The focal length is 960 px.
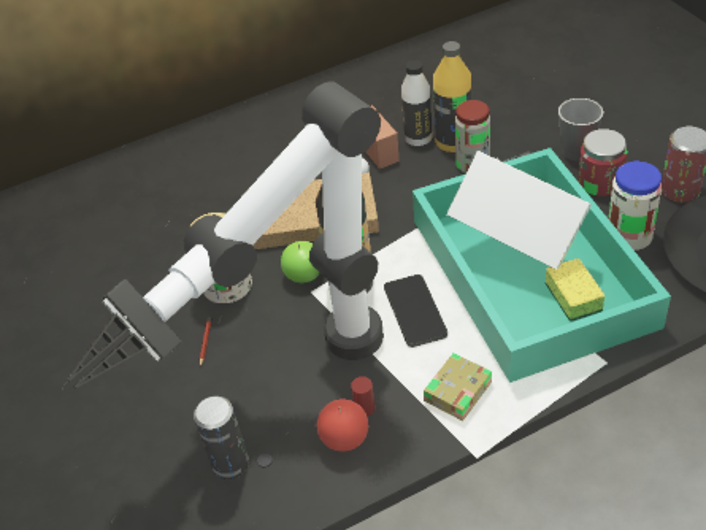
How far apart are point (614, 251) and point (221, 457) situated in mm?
694

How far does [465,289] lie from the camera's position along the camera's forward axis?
1.501 metres

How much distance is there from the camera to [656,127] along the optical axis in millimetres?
1799

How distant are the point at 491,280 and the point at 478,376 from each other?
0.219 meters

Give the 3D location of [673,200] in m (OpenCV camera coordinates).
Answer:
(0.554, -0.111, 1.653)

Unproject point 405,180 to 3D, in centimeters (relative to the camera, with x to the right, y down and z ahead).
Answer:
(9.7, -15.7, 176.4)

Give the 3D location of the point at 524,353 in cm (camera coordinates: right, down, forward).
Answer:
(24.8, 12.8, 138.8)

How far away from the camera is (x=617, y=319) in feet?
4.630

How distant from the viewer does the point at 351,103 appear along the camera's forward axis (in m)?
1.185

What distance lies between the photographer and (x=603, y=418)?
220.6 centimetres

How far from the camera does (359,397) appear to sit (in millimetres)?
1377

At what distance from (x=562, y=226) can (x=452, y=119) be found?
1.183 ft

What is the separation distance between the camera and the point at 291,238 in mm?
1665

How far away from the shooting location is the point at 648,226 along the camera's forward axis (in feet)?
5.074

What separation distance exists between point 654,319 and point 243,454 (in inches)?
25.35

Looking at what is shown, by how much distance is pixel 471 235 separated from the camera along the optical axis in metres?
1.644

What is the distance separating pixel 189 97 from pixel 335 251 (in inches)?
28.50

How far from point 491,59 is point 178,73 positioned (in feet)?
2.121
